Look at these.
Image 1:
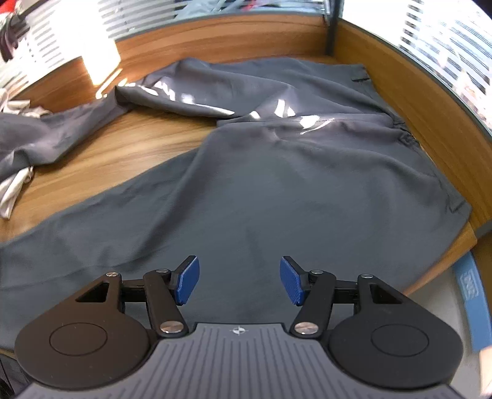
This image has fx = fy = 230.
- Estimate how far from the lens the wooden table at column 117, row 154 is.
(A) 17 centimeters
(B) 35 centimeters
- (B)
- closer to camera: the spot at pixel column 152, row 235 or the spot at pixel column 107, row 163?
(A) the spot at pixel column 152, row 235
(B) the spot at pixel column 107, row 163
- (A)
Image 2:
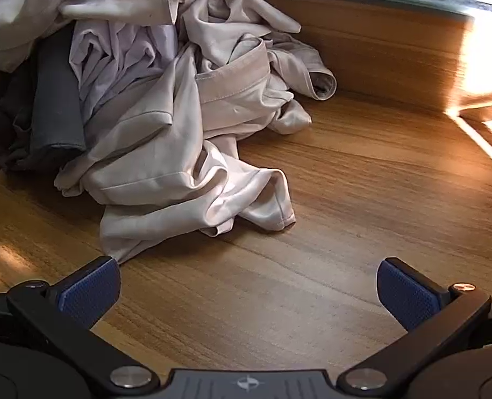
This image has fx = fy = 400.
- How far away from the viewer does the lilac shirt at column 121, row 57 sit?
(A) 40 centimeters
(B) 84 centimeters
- (A)
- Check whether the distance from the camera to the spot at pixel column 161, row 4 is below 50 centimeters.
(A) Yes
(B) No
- (A)
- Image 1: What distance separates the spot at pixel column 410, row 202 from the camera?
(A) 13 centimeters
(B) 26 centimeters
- (B)
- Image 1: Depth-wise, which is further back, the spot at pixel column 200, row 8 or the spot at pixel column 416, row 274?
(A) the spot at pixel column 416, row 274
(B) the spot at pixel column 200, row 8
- (B)
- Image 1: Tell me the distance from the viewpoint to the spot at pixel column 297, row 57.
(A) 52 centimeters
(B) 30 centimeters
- (A)
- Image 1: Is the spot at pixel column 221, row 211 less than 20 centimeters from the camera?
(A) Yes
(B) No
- (B)
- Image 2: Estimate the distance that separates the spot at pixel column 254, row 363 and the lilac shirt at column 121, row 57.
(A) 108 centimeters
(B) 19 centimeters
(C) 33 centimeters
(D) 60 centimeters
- (C)
